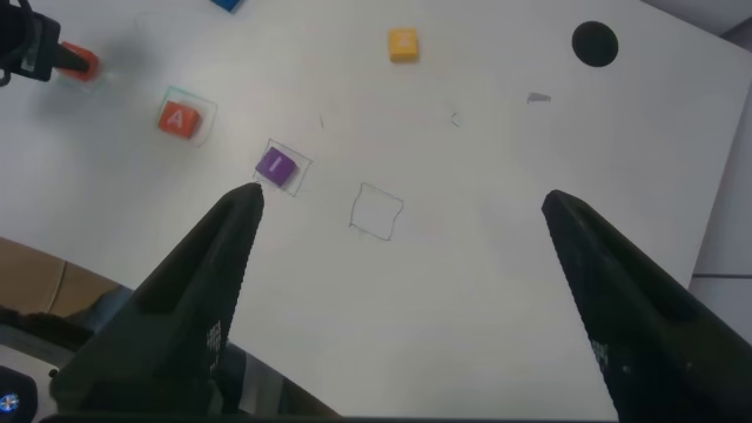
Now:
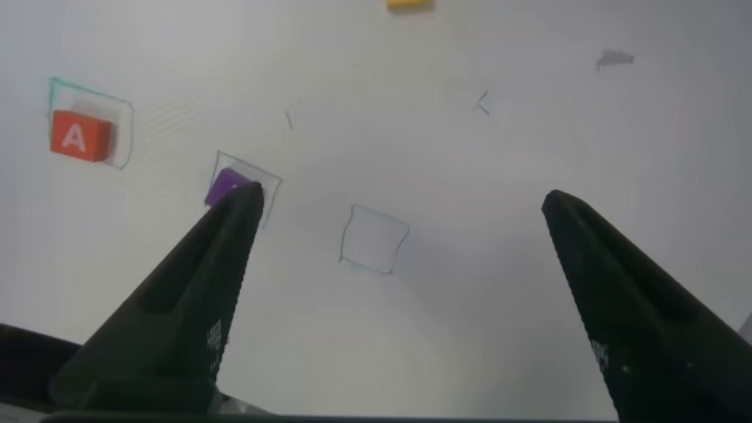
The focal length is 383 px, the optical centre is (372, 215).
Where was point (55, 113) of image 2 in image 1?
[167, 103]
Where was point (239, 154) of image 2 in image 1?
[283, 141]
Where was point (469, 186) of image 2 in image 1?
[447, 175]
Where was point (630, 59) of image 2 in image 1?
[548, 98]
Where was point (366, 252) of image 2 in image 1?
[369, 220]
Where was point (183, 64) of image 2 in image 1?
[257, 82]
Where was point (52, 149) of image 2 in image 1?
[158, 125]
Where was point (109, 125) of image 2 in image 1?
[199, 116]
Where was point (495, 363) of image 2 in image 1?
[477, 331]
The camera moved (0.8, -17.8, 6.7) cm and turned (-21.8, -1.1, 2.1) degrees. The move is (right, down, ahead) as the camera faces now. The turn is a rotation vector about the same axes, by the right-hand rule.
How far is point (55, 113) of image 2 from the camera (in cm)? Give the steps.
In image 1: (167, 103)
Lens distortion: small
With the camera's turn undone = (167, 103) rotated by (21.8, 1.1, -2.1) degrees = (126, -73)
Shift in y = -73 - 113 = -186 px
Pixels from centre = -73 - 215 = -288 px
Depth = (focal length * move down - pixels from centre * move ahead) / shift = (383 * (-17.8) - (-288) * 6.7) / (-186) = (-6817.4 - (-1929.6)) / (-186) = -4887.8 / (-186) = 26.3 cm
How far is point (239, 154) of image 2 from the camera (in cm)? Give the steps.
In image 1: (283, 141)
Lens distortion: small
With the camera's turn undone = (283, 141) rotated by (21.8, 1.1, -2.1) degrees = (271, -26)
Shift in y = -26 - 154 = -180 px
Pixels from centre = -26 - 215 = -241 px
Depth = (focal length * move down - pixels from centre * move ahead) / shift = (383 * (-17.8) - (-241) * 6.7) / (-180) = (-6817.4 - (-1614.7)) / (-180) = -5202.7 / (-180) = 28.9 cm
